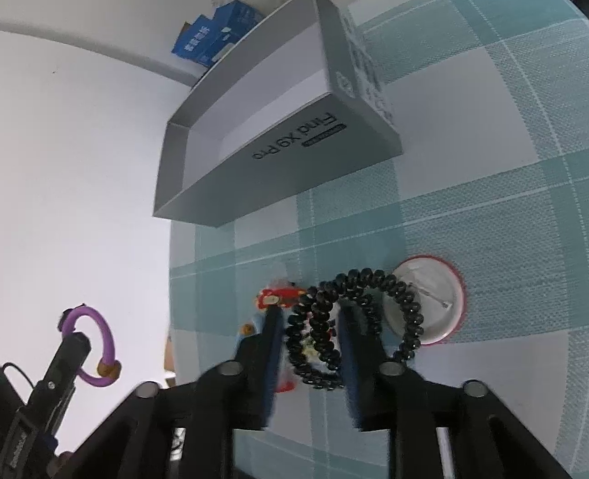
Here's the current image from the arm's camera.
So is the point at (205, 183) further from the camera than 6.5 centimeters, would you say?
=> Yes.
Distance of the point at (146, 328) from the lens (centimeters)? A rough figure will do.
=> About 85 centimeters.
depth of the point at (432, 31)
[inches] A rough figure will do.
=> About 5 inches.
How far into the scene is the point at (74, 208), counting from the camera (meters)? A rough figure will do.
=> About 0.71 meters.
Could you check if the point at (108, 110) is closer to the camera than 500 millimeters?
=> No.
